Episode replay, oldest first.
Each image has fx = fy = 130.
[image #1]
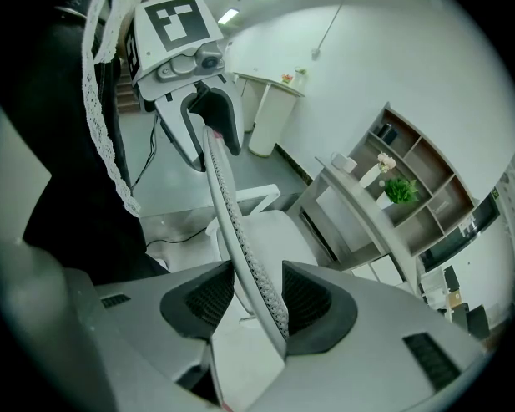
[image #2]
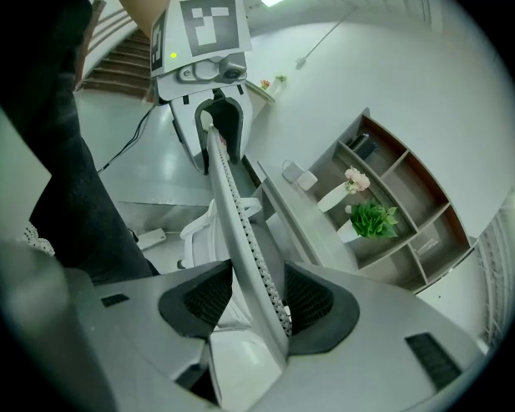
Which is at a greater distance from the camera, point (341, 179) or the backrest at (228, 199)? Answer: point (341, 179)
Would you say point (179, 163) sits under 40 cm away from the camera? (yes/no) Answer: no
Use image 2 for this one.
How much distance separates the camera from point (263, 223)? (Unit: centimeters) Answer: 93.8 cm
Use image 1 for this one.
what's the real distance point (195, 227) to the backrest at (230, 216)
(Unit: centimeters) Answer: 85.4 cm
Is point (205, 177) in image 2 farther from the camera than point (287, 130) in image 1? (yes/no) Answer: no
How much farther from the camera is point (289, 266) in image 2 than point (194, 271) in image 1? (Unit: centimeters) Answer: 2.7 cm
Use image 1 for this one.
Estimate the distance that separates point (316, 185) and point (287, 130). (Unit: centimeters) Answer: 92.8 cm
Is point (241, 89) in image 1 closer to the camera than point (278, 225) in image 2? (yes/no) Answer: no
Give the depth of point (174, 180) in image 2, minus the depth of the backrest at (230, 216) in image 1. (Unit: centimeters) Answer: 63.5 cm
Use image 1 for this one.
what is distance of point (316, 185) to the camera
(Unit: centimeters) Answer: 90.0 cm
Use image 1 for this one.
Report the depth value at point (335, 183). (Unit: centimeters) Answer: 67.3 cm
